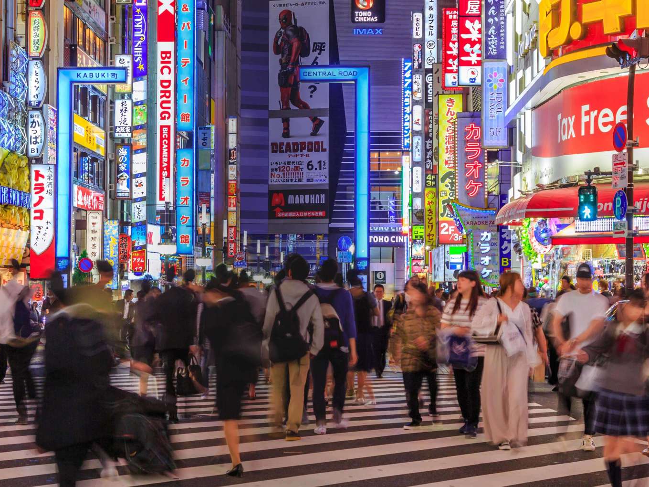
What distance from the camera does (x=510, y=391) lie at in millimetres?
10876

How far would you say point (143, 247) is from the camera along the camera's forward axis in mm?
53034

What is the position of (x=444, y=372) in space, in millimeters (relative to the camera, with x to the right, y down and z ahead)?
(2585, 2791, 23839)

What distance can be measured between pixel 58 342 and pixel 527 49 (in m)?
32.1

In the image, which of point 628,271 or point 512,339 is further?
point 628,271

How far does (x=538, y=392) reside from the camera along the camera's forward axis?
17.8 metres

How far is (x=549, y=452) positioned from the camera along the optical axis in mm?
10975

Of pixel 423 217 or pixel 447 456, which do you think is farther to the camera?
pixel 423 217

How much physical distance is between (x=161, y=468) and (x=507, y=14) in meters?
36.9

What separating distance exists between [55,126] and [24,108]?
1997mm

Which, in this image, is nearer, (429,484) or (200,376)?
(429,484)

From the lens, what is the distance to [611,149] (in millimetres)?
29889

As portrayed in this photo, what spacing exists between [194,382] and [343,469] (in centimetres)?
412

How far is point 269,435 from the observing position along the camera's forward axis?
12.1m

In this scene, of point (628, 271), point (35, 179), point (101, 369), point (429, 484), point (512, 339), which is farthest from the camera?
point (35, 179)

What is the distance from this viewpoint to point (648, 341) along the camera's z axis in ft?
25.8

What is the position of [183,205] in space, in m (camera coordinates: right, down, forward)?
(-7.51, -2.03, 57.99)

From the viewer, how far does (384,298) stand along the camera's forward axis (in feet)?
77.8

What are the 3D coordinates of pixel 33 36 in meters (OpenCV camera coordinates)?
(-11.54, -8.21, 42.60)

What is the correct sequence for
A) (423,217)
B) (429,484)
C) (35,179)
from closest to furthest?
1. (429,484)
2. (35,179)
3. (423,217)

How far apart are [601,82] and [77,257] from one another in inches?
1097

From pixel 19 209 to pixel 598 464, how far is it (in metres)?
37.4

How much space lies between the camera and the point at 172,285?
13.4 metres
